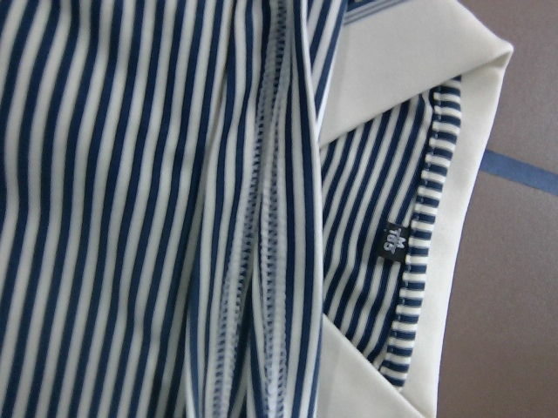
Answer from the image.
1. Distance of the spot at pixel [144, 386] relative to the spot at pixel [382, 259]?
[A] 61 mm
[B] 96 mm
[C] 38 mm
[B]
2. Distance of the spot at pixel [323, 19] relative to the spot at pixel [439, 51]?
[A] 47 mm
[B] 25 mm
[A]
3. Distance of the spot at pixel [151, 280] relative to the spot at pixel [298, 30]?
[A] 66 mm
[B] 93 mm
[B]
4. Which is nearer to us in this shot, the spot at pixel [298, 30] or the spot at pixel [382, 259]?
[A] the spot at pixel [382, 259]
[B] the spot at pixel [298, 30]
[B]
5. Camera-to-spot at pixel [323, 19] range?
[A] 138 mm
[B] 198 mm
[A]
